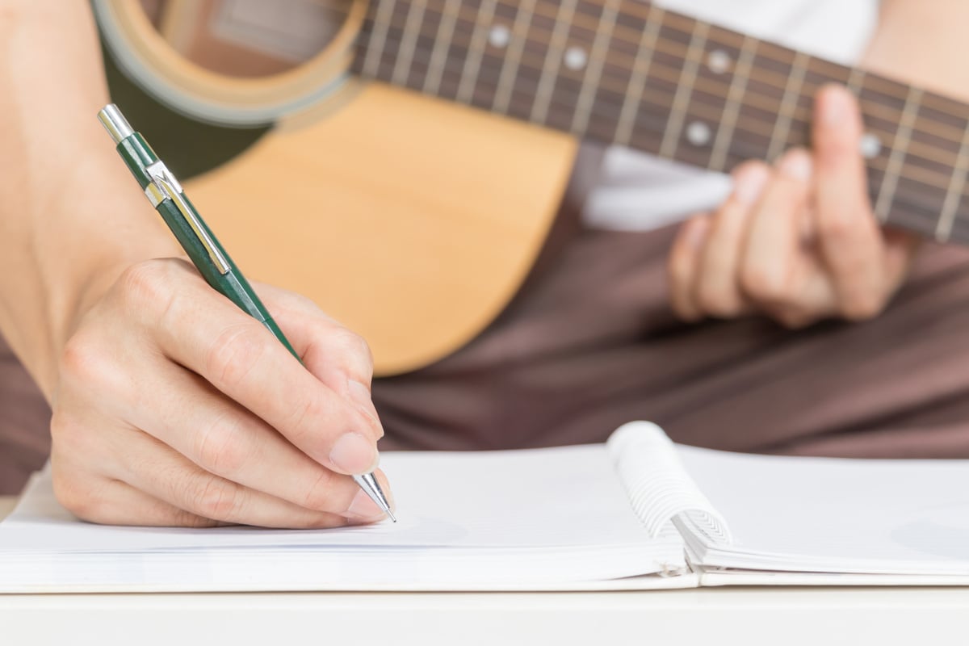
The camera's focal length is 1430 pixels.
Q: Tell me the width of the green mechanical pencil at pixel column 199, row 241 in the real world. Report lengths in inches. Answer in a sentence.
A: Edge to edge, the green mechanical pencil at pixel column 199, row 241 spans 0.4 in.
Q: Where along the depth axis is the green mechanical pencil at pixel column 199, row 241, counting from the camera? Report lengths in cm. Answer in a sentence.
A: Along the camera's viewing axis, the green mechanical pencil at pixel column 199, row 241 is 38.4 cm out.
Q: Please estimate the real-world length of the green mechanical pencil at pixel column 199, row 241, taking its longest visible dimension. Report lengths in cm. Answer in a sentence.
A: Tip to tip, the green mechanical pencil at pixel column 199, row 241 measures about 13.5 cm.
